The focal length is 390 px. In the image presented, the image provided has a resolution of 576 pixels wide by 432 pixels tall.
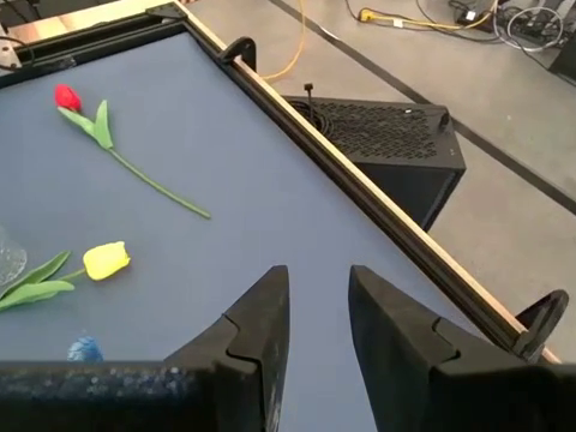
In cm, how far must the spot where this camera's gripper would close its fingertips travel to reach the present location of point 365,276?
1.7

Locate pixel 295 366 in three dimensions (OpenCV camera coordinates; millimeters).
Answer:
(8, 153, 392)

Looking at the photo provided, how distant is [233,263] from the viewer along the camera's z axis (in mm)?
459

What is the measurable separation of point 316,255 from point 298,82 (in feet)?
6.511

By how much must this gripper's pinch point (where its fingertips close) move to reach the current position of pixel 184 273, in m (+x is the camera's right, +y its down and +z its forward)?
(-0.130, 0.047, 0.339)

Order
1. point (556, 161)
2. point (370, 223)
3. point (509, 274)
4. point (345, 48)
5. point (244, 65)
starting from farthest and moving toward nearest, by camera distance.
point (345, 48) > point (556, 161) > point (509, 274) > point (244, 65) > point (370, 223)

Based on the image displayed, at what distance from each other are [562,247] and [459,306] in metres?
1.482

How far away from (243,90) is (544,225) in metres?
1.566

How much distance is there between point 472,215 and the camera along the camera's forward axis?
1677mm

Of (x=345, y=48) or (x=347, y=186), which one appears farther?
(x=345, y=48)

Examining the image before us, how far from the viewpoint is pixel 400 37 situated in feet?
8.668

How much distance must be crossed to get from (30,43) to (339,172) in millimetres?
598

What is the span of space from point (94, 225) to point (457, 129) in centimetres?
200.1

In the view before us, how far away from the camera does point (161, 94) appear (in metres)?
0.641

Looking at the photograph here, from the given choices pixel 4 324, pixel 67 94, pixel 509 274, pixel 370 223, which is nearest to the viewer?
pixel 4 324

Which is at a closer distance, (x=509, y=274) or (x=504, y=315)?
(x=504, y=315)

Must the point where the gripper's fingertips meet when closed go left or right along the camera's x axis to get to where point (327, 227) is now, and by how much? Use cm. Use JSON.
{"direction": "right", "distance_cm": 4.0}

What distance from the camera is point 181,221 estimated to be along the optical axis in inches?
19.33

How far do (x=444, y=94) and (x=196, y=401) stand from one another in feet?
8.231

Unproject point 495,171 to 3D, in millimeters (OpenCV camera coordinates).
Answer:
(989, -215, 1858)

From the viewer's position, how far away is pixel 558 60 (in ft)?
8.149

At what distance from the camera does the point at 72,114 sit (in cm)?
57.5

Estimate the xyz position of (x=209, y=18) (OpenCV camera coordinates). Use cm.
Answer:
(-54.6, -137.0, 268.7)

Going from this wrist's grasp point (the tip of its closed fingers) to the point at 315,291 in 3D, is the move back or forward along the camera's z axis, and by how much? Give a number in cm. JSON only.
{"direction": "forward", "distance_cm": 33.4}

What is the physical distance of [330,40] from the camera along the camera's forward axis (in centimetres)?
260.0

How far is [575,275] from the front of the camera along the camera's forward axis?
151.2 cm

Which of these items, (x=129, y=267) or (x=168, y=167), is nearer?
(x=129, y=267)
